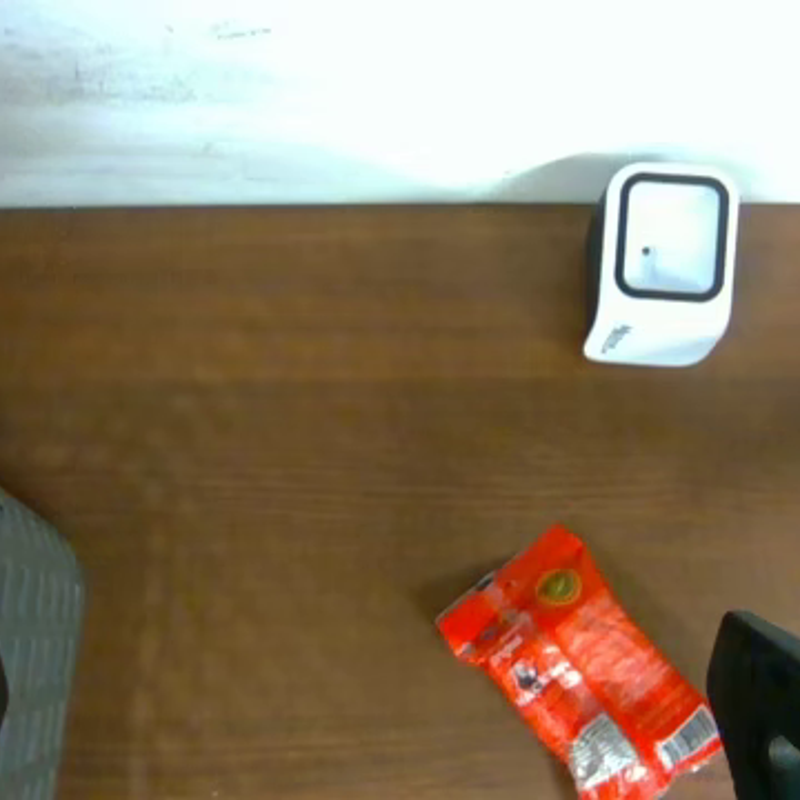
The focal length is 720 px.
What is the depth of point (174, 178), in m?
0.572
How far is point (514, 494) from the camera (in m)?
0.518
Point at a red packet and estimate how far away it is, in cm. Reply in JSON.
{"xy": [541, 625], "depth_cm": 45.5}
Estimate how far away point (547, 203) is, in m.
0.597
